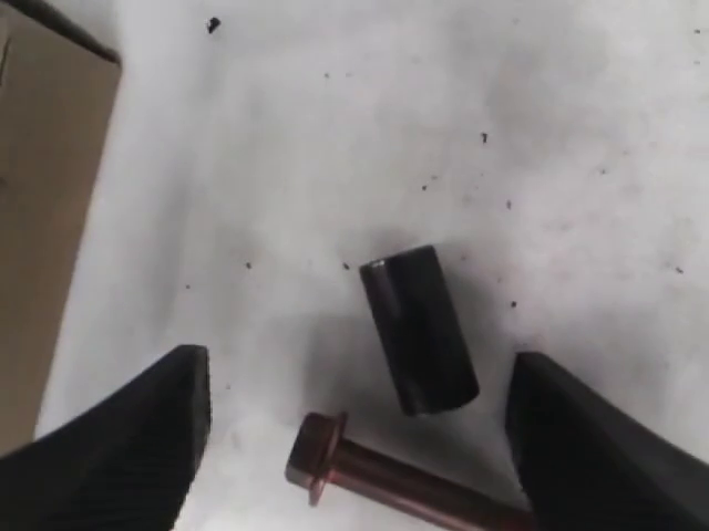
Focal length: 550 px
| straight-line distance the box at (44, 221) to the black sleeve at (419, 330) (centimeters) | 9 |
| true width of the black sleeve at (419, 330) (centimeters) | 2 |
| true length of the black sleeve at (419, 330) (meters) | 0.04 |
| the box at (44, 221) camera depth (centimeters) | 13 |
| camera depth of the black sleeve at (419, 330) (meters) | 0.12 |
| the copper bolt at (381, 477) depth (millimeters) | 122 |
